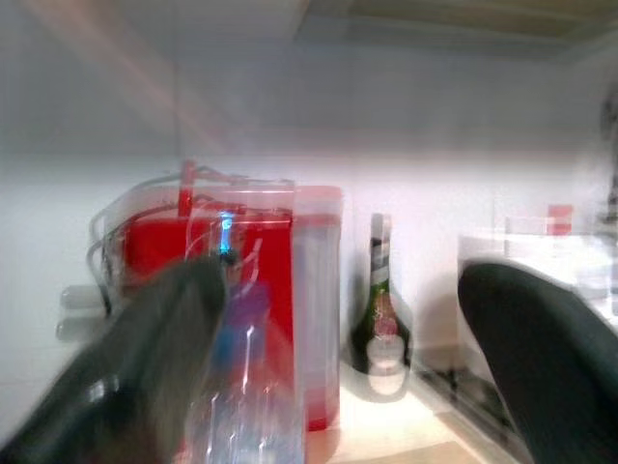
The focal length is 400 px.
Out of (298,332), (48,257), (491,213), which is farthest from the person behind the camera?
(491,213)

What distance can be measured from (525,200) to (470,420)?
1.721 ft

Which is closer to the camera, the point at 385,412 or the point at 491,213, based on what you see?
the point at 385,412

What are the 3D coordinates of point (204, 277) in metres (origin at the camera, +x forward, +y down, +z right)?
(0.086, 0.010, -0.024)

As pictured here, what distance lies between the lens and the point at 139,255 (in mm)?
377

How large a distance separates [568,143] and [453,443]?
71.9 cm

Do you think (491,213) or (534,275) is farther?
(491,213)

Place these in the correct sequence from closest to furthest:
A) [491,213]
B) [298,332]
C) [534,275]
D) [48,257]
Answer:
[534,275] → [298,332] → [48,257] → [491,213]

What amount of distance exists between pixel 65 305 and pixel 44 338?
0.05 m

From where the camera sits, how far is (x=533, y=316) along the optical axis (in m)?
0.07

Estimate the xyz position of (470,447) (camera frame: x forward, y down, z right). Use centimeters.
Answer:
(43.4, 23.7, 17.7)

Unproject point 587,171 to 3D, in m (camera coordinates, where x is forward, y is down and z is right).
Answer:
(0.863, -0.138, 0.612)

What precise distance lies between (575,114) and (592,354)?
1.00m

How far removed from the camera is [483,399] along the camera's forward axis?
0.50 meters

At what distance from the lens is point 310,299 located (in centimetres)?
41.9

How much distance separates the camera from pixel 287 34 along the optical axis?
0.62 metres

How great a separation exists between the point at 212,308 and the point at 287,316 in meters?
0.33

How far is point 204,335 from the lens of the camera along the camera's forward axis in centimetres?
8.5

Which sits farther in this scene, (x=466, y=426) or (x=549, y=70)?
(x=549, y=70)

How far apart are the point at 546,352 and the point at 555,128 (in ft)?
3.12

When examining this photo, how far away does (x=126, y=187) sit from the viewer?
579 mm

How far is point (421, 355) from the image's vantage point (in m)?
0.64

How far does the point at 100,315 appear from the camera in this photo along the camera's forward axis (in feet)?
1.86
